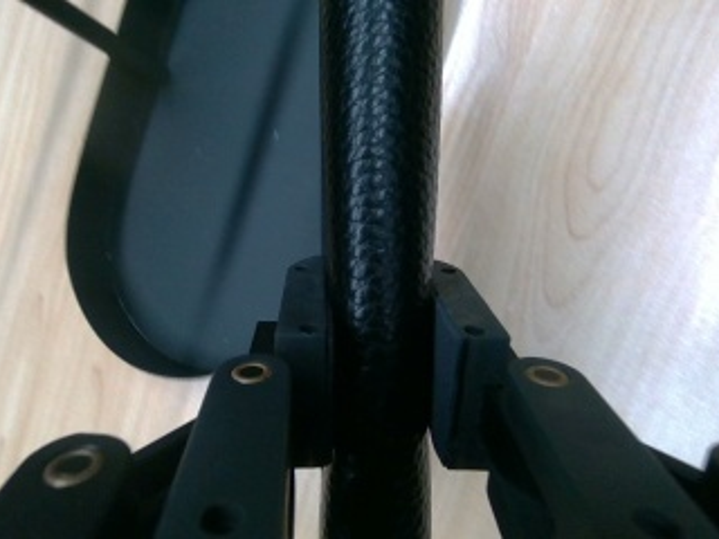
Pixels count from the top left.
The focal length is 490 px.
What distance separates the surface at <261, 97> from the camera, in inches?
10.1 inches

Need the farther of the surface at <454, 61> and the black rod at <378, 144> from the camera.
the surface at <454, 61>

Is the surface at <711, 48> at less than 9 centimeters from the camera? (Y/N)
N

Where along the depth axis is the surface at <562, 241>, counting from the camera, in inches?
8.3 inches

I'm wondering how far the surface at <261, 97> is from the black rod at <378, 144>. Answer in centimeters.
19.4 centimeters

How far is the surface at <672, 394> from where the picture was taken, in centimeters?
19.6 centimeters

